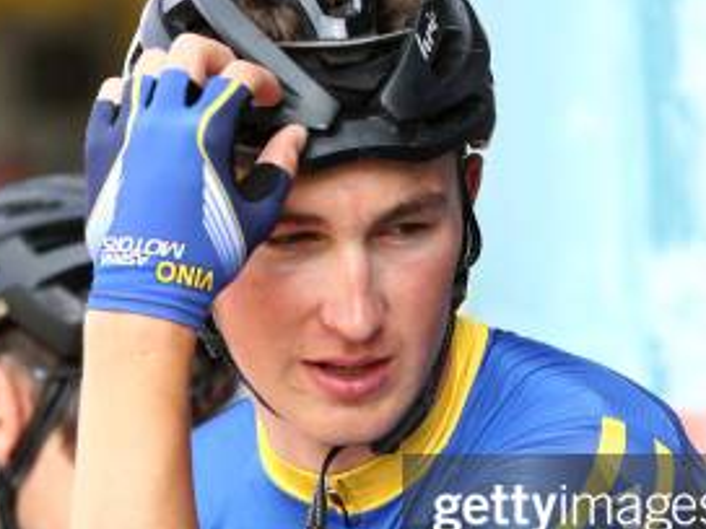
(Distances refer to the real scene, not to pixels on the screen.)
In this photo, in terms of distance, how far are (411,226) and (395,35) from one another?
7.1 inches

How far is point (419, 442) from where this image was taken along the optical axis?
491 centimetres

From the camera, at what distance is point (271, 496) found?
515cm

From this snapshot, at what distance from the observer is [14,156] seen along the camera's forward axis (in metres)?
22.9

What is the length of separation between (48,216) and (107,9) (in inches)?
773

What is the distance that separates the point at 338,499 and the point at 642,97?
7.40ft

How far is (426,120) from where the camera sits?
4.73 meters

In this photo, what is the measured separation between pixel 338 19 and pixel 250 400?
87 cm

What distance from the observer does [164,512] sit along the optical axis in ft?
14.2

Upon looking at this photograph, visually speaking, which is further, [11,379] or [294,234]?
[11,379]

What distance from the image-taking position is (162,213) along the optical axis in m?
4.39

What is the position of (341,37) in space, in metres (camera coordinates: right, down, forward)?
(-0.01, -0.21, 4.72)

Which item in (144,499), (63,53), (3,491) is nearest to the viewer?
(144,499)

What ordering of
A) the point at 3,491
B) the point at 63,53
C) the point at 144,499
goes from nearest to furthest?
the point at 144,499
the point at 3,491
the point at 63,53

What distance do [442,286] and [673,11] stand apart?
2385 mm

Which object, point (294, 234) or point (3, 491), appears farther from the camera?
point (3, 491)

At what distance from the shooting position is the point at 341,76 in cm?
468

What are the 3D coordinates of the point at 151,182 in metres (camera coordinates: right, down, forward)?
(-0.18, -0.07, 4.41)

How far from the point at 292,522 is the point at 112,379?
714 millimetres

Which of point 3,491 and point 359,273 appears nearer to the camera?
point 359,273

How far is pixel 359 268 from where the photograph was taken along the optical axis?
4627mm

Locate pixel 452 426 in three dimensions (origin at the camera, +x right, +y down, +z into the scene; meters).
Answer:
(0.10, 0.16, 4.91)

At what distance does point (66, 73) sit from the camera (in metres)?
26.5
